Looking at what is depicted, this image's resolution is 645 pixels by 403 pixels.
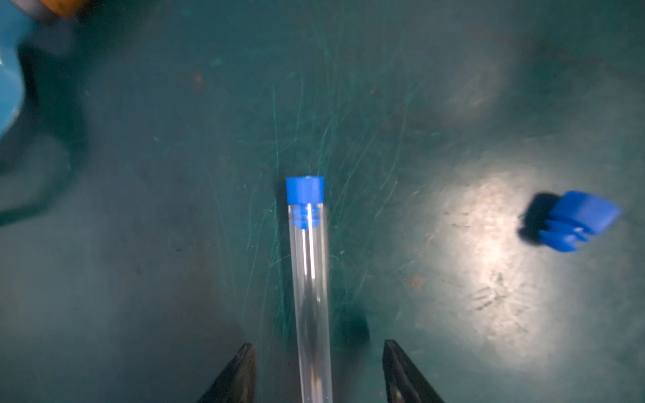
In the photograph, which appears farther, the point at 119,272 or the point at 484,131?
the point at 119,272

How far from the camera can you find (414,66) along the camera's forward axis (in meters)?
0.096

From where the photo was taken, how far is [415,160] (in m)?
0.099

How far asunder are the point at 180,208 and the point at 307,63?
0.288 feet

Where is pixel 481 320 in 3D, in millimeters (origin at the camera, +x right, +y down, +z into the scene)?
(73, 42, 101)

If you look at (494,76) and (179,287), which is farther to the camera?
(179,287)

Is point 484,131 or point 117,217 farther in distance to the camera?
point 117,217

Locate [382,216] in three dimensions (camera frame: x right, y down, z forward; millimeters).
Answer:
(29, -1, 102)

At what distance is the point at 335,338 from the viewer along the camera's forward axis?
0.355 ft

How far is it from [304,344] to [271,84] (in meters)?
0.111

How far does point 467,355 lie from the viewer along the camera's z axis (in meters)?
0.102

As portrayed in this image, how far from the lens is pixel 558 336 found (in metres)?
0.098

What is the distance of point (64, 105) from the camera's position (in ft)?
0.373

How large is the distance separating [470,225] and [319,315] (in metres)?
0.076

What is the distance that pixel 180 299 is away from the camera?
0.115 meters

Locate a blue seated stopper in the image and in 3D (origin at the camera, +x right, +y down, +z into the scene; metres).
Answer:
(305, 190), at (-0.006, -0.011, 0.094)

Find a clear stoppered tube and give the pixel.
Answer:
(310, 296)

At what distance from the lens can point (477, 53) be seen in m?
0.093

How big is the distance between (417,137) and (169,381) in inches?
6.61
